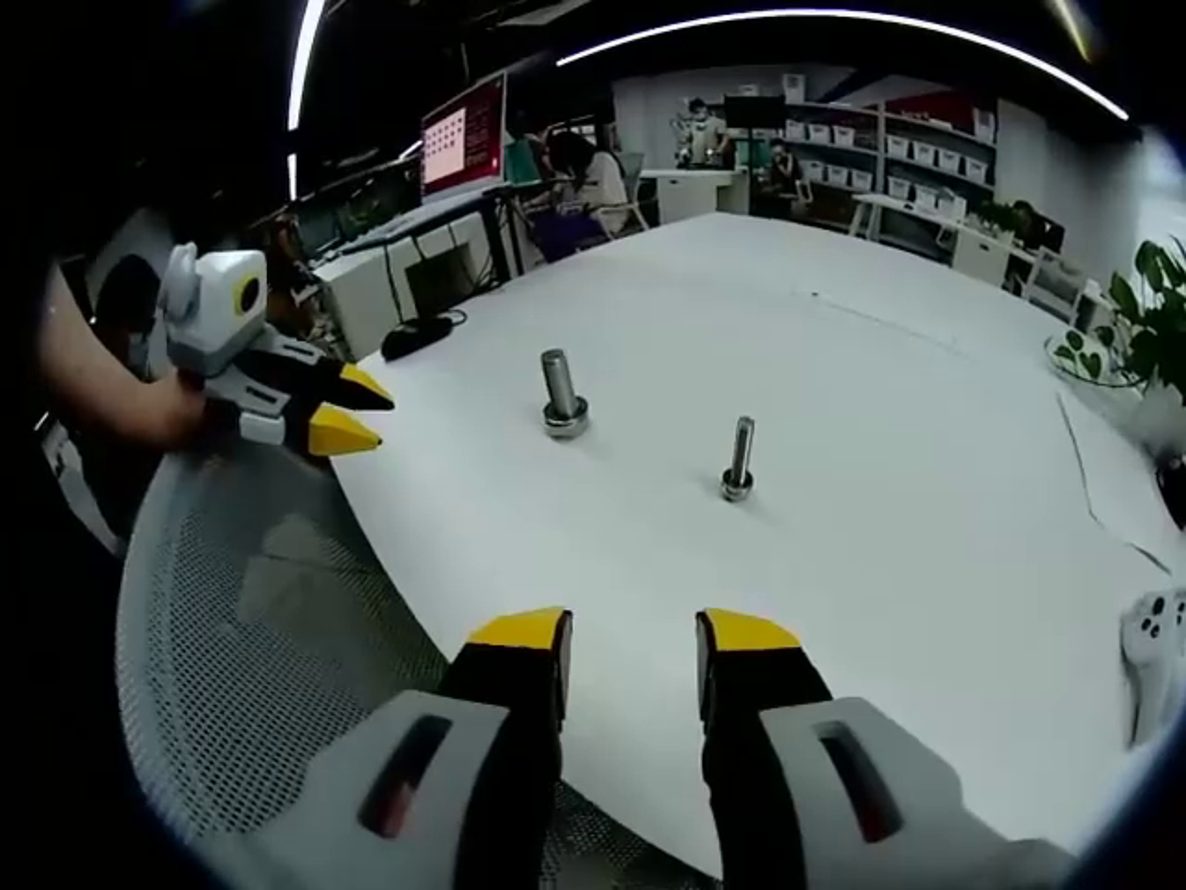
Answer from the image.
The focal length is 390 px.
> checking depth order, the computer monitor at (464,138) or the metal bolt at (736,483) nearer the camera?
the metal bolt
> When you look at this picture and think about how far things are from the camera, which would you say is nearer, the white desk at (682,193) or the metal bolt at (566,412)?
the metal bolt
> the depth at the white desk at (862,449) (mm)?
about 263 mm
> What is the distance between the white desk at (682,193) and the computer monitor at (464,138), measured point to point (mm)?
about 3306 mm
